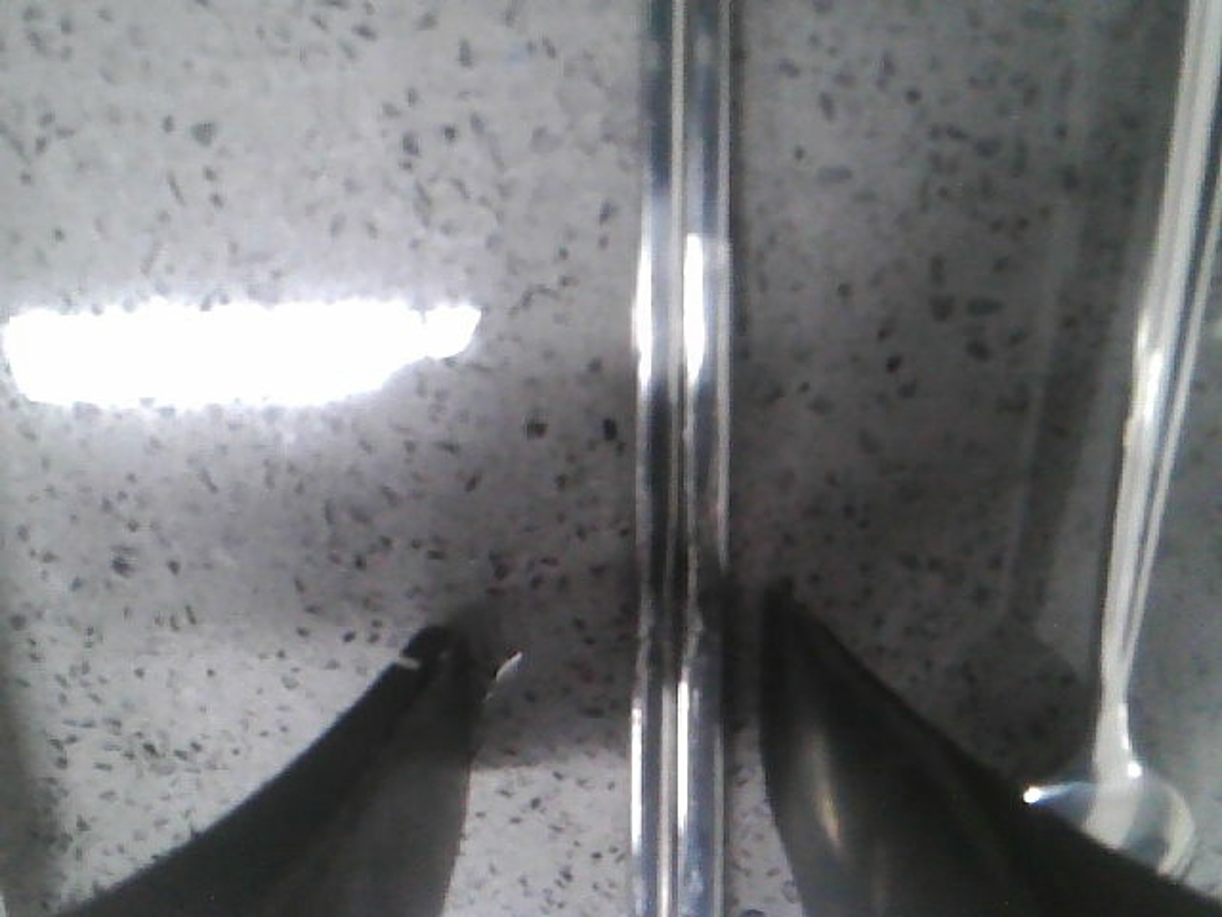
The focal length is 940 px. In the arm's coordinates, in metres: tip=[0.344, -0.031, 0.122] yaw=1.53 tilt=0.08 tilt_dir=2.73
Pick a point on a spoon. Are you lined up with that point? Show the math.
Spoon: at (1156, 480)
Where the gripper would land: (626, 654)
Offset right in the image ≈ 0.067 m
Offset up in the image ≈ 0.022 m
Image right, in the arm's axes = (cos(yaw), sin(yaw)) = (cos(1.53), sin(1.53)) = (0.041, 0.999)
Image up, in the arm's axes = (-sin(yaw), cos(yaw)) = (-0.999, 0.041)
Move = offset right · image right + offset up · image up = 0.067 · (0.041, 0.999) + 0.022 · (-0.999, 0.041) = (-0.019, 0.068) m
New position = tip + move = (0.344, -0.031) + (-0.019, 0.068) = (0.325, 0.037) m
Distance to move = √((-0.019)² + 0.068²) = 0.071 m
Lined up (within 0.02 m)? 0.071 ≥ 0.02, so no
